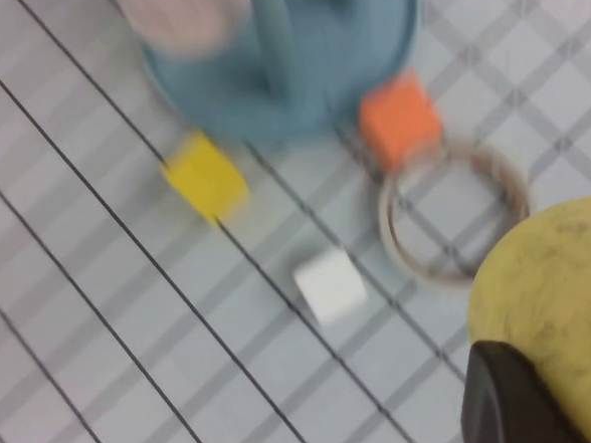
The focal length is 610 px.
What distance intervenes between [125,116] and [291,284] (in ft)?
0.515

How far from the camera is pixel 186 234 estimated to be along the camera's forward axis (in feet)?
1.274

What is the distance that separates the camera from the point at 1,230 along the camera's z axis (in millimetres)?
397

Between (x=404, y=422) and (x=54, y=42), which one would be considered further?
(x=54, y=42)

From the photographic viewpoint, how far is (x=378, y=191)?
0.386 meters

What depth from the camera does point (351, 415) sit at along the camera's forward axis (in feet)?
1.180

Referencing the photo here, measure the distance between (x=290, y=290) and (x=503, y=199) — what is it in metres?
0.142

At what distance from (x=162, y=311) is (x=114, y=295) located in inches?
1.29

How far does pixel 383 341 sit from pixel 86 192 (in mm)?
211

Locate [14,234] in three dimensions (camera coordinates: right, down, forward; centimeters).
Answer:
(-18.2, 0.9, 39.6)

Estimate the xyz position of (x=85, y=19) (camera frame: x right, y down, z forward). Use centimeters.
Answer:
(-14.1, -13.6, 41.6)

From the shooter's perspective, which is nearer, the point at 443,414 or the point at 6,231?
the point at 443,414

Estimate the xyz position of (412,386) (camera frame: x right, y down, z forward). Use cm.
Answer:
(6.9, 9.7, 35.8)

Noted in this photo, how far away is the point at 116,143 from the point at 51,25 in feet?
0.310

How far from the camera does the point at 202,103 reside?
15.56 inches

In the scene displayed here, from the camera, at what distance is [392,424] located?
0.356 m

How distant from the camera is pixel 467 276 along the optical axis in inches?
14.53

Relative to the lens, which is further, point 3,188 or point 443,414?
point 3,188

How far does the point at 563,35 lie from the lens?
0.399 meters

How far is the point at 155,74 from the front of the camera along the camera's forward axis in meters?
0.399

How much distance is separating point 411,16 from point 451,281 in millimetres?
172
